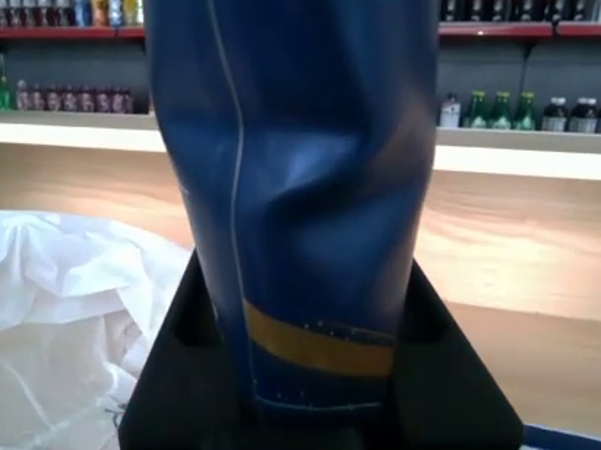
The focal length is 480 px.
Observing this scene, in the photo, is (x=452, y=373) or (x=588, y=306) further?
(x=588, y=306)

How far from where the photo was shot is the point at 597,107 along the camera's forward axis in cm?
154.5

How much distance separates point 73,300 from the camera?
35.5cm

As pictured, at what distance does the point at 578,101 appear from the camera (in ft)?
4.992

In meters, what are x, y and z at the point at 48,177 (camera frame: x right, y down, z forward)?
(-0.295, -0.056, 0.545)

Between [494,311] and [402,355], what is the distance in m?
0.452

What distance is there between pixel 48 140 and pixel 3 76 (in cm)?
150.7

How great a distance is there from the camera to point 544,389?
38.6 centimetres

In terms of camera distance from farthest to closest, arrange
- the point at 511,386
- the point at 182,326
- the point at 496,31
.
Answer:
the point at 496,31
the point at 511,386
the point at 182,326

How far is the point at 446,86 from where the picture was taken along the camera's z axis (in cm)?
164.2

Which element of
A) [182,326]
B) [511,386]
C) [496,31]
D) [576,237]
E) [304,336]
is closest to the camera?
[304,336]

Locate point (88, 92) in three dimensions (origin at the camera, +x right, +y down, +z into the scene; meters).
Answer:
(-0.720, -0.449, 1.583)

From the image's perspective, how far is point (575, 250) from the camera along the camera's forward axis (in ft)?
1.519

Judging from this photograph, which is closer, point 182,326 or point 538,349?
point 182,326

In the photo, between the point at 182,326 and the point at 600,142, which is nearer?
the point at 182,326

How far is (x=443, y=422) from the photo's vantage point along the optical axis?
6.7 cm

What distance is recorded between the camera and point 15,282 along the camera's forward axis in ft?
1.089

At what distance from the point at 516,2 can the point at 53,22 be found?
1417 mm

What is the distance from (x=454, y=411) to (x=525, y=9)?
5.320 feet

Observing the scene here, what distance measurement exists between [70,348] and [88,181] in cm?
23.8

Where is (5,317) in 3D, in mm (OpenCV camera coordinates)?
(-217, 69, 339)

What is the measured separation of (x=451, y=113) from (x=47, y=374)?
4.890 ft

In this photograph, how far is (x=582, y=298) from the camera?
1.567ft
